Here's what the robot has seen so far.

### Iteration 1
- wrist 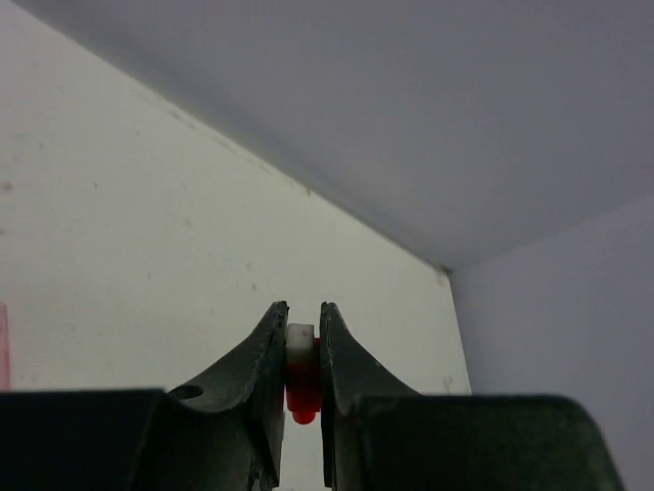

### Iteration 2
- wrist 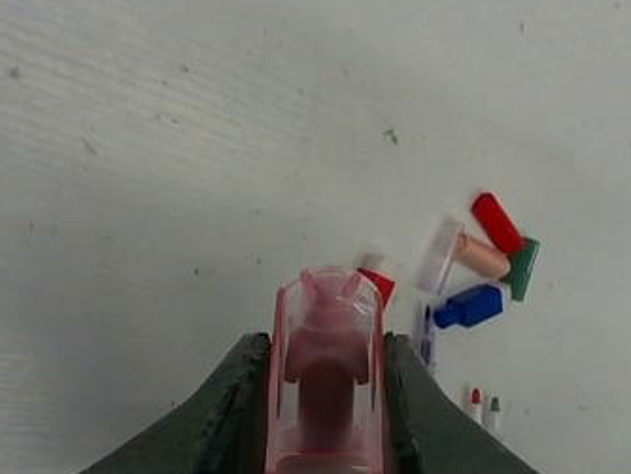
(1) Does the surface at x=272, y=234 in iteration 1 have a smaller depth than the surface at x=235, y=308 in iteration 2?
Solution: nope
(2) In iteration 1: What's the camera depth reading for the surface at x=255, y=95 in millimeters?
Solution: 544
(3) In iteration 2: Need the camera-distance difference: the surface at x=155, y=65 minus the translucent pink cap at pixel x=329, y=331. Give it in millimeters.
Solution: 104
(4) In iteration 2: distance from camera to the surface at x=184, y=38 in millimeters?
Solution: 246
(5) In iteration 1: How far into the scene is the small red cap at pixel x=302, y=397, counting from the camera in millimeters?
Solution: 132
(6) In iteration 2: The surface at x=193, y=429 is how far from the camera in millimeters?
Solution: 96
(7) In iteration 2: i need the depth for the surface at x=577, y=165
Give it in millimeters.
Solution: 365
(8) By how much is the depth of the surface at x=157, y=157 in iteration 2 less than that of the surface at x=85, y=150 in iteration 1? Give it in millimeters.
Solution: 143
